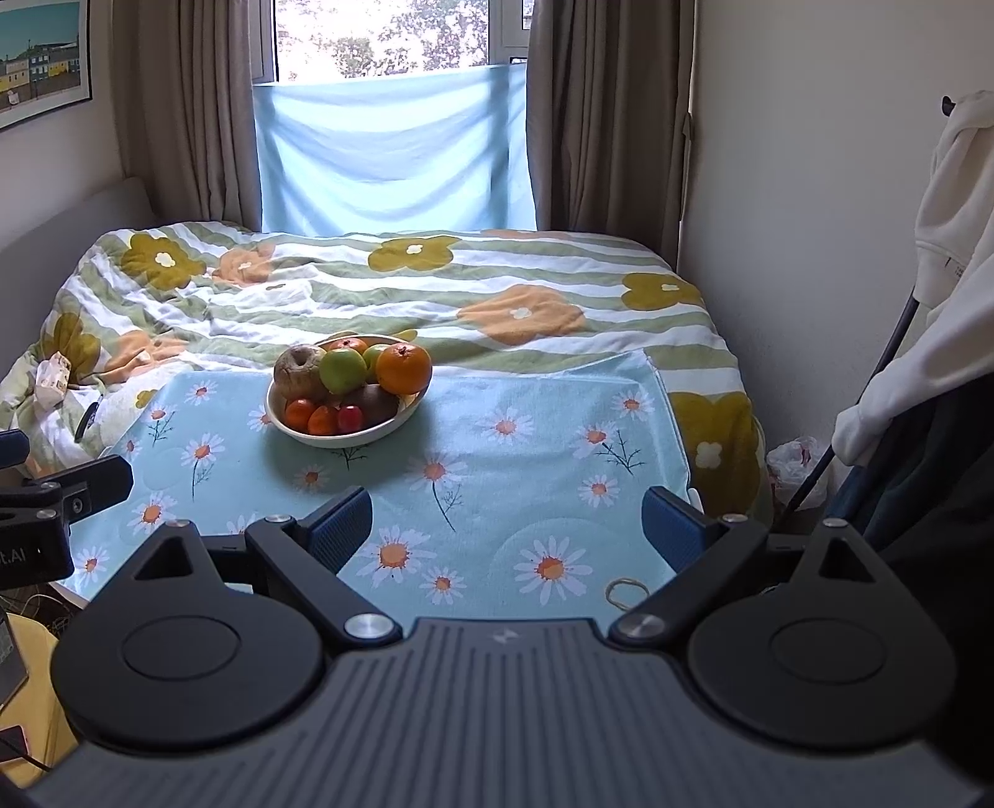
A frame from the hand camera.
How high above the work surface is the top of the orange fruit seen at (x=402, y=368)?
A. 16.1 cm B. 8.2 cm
B

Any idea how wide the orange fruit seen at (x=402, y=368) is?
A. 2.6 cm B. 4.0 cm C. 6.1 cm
C

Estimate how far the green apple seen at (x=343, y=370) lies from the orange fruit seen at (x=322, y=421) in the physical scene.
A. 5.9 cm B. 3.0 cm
A

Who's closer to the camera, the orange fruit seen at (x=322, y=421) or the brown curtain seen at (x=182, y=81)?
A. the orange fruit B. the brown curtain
A

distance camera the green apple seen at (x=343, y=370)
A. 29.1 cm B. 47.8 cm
B

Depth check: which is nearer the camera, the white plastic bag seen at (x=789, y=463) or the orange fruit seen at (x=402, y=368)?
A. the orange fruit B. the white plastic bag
A

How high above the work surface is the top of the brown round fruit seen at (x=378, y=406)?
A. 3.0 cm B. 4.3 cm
B

